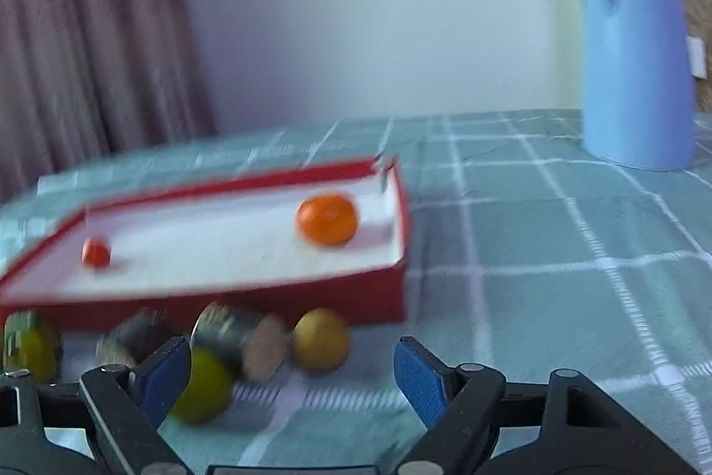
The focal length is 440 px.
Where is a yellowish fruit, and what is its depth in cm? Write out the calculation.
Position in the image: (322, 340)
Endpoints: (321, 308), (321, 371)
Size in the image = 371 - 308 = 63 px
Physical size ≈ 2.9 cm
Depth = focal length · physical size / size in the image = 440 · 2.9 / 63 = 20.3 cm
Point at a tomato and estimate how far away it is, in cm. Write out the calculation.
Position in the image: (328, 218)
Endpoints: (295, 219), (358, 219)
Size in the image = 358 - 295 = 63 px
Physical size ≈ 4.5 cm
Depth = focal length · physical size / size in the image = 440 · 4.5 / 63 = 31.4 cm
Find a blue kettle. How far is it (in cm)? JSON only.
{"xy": [640, 94], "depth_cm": 31.9}
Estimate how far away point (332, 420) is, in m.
0.172
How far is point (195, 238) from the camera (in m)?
0.374
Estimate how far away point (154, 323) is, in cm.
21.5
